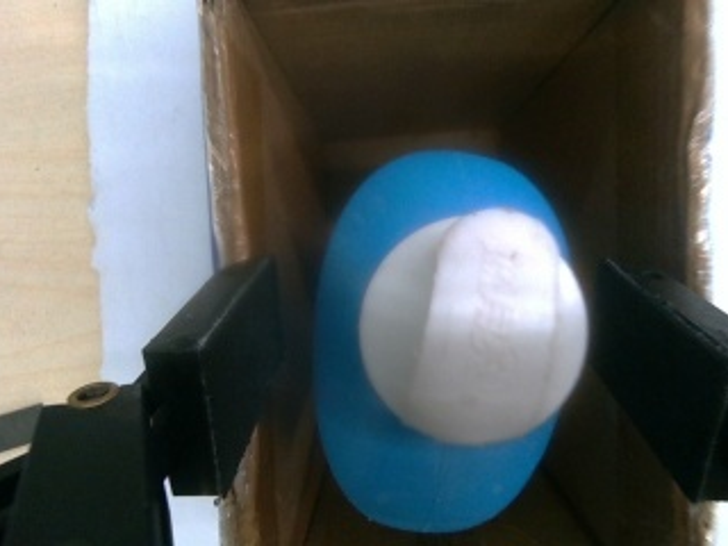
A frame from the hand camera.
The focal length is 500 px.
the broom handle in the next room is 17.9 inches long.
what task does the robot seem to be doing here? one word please grasping
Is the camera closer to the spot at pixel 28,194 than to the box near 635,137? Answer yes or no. No
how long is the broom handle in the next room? the broom handle is 17.9 inches long.
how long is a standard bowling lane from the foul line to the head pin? 60 feet
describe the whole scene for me a gripper with two black fingers is positioned over an open brown cardboard box. inside the box is a rounded blue object with a white knob-like part on top. the box sits on a white sheet, with a light wooden surface showing at the left.
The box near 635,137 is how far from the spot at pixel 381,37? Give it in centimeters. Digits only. 7.1
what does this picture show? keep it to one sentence a blue and white object sits inside an open cardboard box, with black gripper fingers on either side of it.
